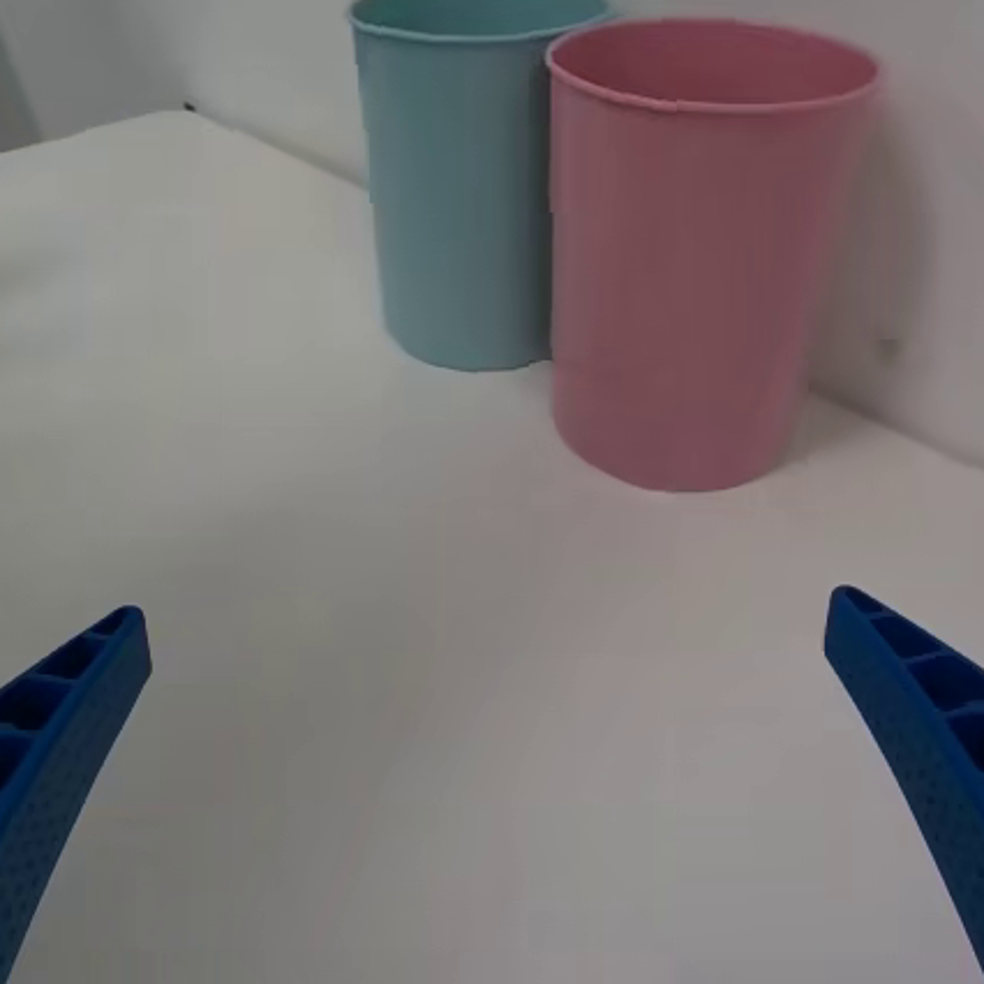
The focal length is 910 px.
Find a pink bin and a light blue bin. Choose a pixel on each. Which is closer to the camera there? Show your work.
Pink bin: pixel (698, 209), depth ≈ 41.5 cm
Light blue bin: pixel (456, 107), depth ≈ 50.6 cm
Depths: 41.5 < 50.6
Closer: pink bin
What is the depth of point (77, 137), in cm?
101.3
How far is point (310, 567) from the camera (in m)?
0.465
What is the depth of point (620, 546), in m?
0.475
